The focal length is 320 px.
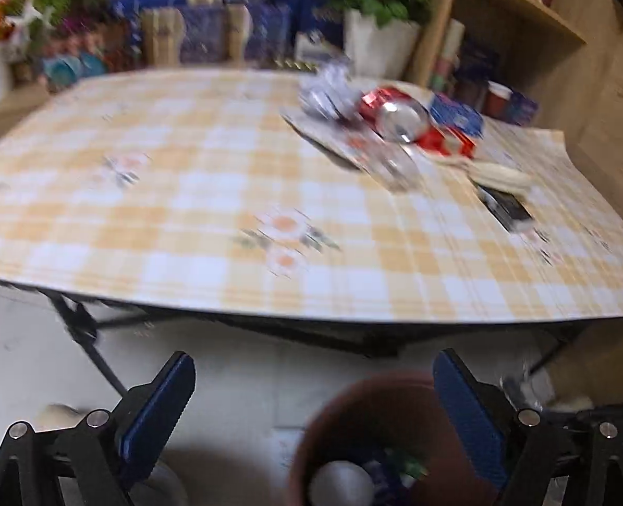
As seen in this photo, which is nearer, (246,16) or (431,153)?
(431,153)

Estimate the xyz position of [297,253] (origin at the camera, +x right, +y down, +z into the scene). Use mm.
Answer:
(-9, 0, 222)

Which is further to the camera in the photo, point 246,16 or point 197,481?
point 246,16

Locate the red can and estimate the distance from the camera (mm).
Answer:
(392, 116), 361 mm

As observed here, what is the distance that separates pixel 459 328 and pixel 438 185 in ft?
0.60

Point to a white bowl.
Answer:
[340,489]

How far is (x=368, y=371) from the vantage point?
0.69 metres

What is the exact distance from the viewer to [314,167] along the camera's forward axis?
309 mm

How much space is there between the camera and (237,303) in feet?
0.60

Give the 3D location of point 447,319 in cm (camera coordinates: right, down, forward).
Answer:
(9.1, 4.4, 19.9)

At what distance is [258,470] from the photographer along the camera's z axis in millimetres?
497

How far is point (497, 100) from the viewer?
0.66m

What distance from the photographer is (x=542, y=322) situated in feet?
0.69

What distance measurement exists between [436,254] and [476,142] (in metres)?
0.36

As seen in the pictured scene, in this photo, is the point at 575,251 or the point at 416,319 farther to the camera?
the point at 575,251

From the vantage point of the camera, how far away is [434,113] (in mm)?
523

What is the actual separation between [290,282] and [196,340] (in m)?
0.57

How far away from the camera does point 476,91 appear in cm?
68.1

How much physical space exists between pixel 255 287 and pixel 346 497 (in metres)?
0.34
